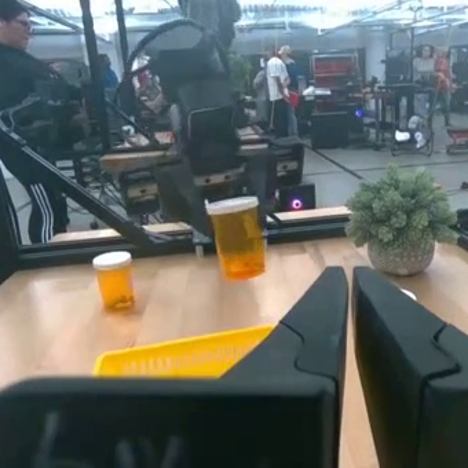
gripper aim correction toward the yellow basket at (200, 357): 98mm to the left, 190mm down
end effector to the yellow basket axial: 216mm
